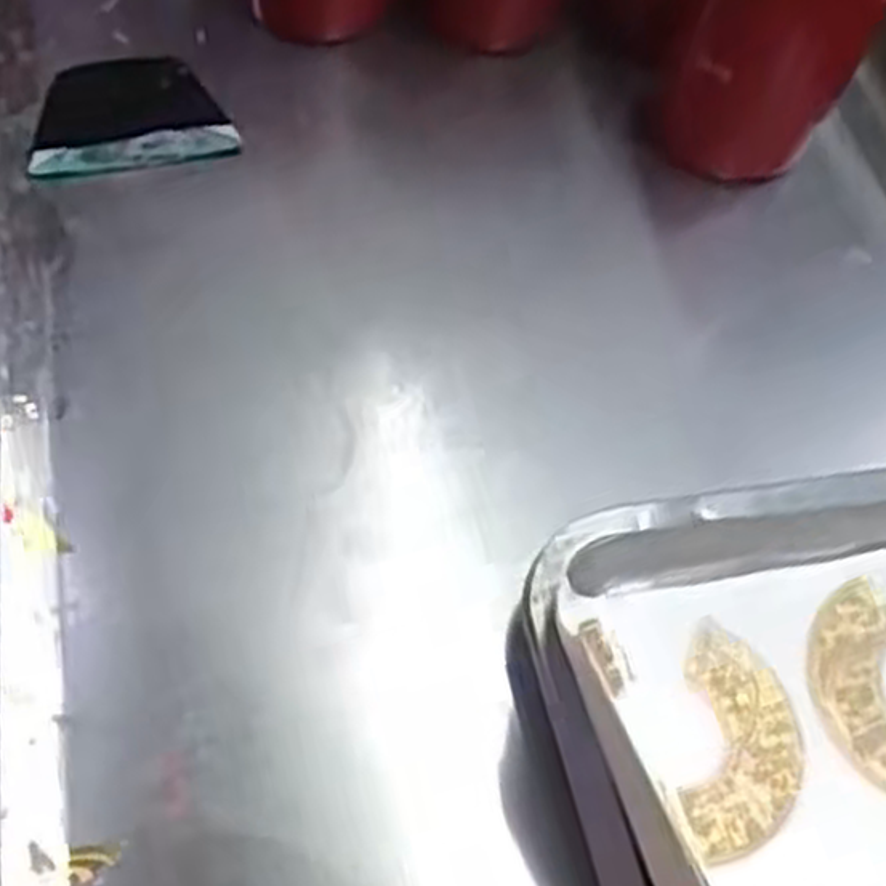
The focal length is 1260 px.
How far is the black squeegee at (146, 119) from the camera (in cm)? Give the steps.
Opposite edges: (26, 171), (241, 139)
Actual size ≈ 9.7 cm
Size in pixels = √((241 − 26)² + (171 − 139)²) = 217 px
Depth = focal length × actual size / size in pixels = 1260 × 9.7 / 217 = 56.3 cm
